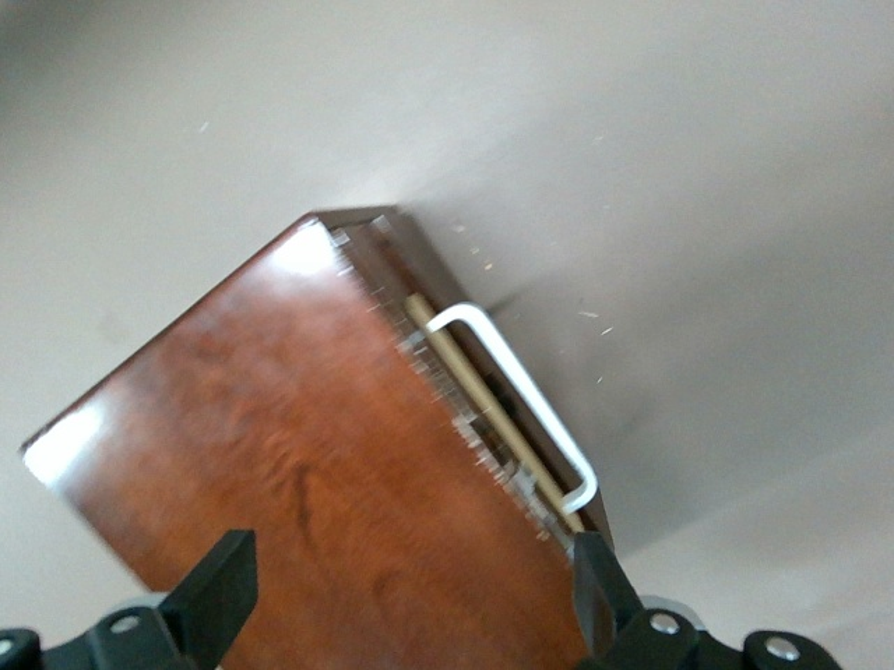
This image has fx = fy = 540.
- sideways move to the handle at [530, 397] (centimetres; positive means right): +6.1
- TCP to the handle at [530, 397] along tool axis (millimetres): 192
